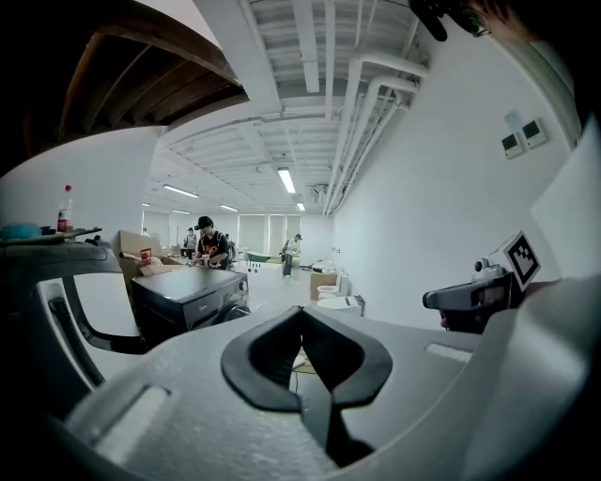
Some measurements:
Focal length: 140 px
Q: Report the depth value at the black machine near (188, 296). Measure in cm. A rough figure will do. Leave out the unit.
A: 52
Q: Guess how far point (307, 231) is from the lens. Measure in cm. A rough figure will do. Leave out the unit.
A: 557
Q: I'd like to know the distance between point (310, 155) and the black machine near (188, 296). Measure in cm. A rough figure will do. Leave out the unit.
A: 263
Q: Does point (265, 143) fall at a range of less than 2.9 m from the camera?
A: Yes.
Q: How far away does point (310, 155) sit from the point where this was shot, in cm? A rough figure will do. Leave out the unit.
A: 236
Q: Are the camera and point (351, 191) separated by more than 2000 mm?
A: Yes.
